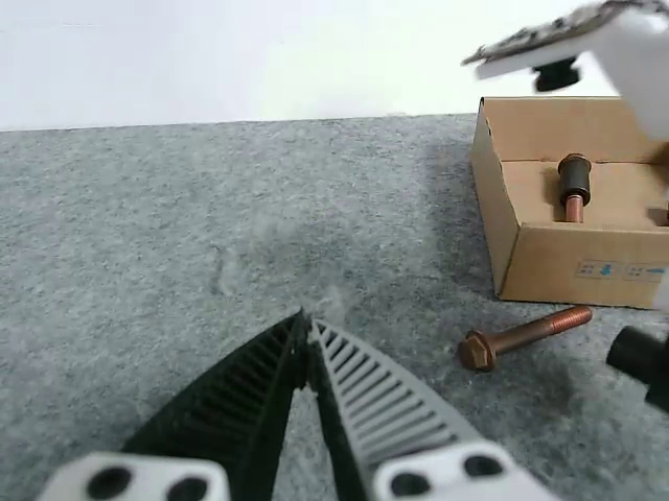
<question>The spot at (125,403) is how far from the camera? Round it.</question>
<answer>around 22 centimeters</answer>
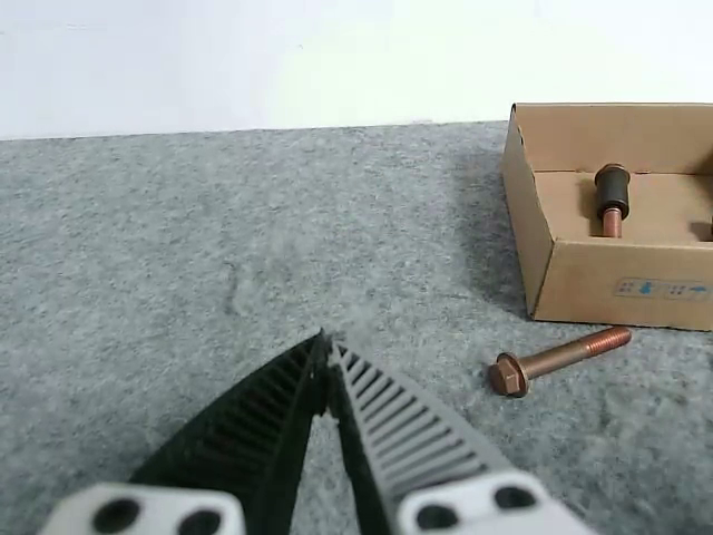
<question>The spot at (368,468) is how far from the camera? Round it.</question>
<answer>around 9 centimeters</answer>
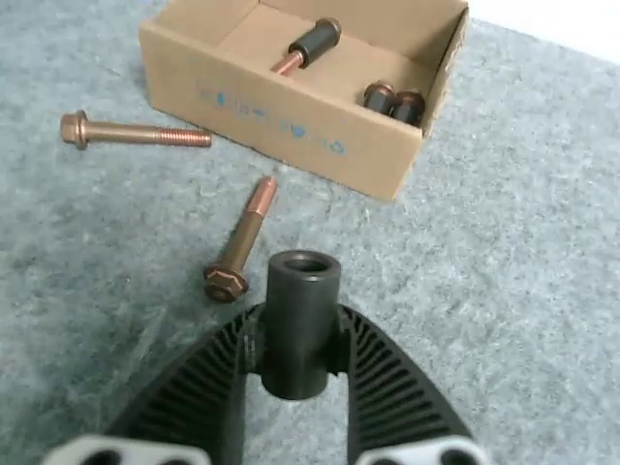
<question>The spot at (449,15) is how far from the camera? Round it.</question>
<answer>around 30 centimeters</answer>
